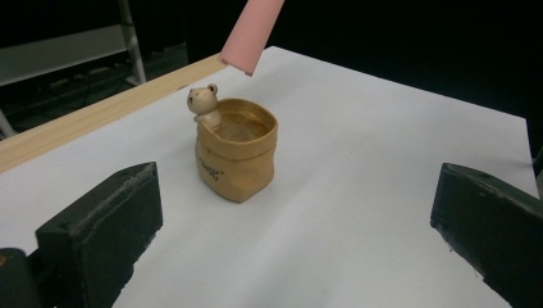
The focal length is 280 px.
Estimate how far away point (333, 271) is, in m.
0.24
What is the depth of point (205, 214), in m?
0.27
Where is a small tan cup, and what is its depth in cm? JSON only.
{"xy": [236, 144], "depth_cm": 23.6}
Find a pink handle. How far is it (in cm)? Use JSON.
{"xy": [250, 35], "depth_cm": 19.6}
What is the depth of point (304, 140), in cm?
37.4
